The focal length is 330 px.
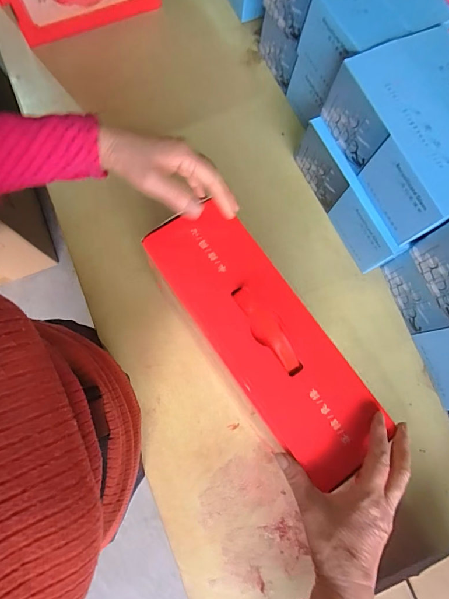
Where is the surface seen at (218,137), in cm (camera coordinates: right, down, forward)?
(-1.4, -37.3, 76.5)

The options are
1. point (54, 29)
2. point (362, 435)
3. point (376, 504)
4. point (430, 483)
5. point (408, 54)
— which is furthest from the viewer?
point (54, 29)

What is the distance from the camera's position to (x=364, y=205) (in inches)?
23.91

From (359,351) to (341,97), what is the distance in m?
0.456

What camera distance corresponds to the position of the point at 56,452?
0.230m

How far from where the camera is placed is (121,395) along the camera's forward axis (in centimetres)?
40.8

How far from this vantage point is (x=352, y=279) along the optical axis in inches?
27.36

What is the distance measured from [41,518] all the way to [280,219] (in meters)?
0.657

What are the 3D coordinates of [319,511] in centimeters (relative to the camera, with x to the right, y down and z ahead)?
(8.7, 19.5, 31.4)

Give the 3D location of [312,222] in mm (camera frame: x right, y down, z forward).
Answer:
(188, -166, 725)

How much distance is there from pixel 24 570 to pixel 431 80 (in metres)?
0.735

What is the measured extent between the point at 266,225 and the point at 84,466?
1.949 feet

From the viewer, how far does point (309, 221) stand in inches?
28.53

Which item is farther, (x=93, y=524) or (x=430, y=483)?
(x=430, y=483)

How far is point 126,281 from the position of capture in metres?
0.659

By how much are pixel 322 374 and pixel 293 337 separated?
5.0 cm

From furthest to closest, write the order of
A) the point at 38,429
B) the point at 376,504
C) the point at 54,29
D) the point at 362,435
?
the point at 54,29 > the point at 362,435 > the point at 376,504 > the point at 38,429

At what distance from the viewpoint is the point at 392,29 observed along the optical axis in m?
0.543

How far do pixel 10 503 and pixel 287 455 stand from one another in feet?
0.816

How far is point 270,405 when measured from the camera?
35.3 centimetres

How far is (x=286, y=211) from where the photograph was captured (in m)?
0.736

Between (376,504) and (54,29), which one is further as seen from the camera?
(54,29)

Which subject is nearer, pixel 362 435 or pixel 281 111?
pixel 362 435
